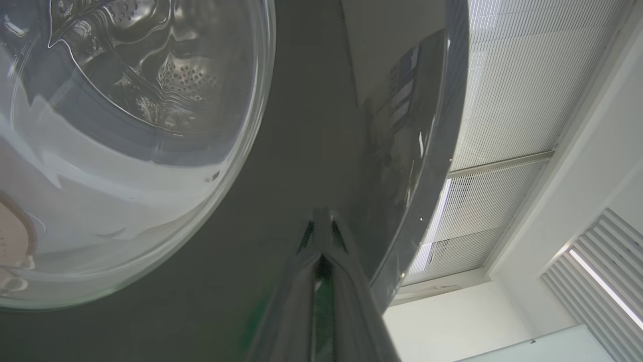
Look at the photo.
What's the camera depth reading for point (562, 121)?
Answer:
1.40 m
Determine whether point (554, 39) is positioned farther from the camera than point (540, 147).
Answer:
no
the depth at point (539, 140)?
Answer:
1.47 m
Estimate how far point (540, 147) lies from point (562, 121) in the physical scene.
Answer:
0.19 m
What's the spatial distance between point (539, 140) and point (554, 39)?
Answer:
0.62 m
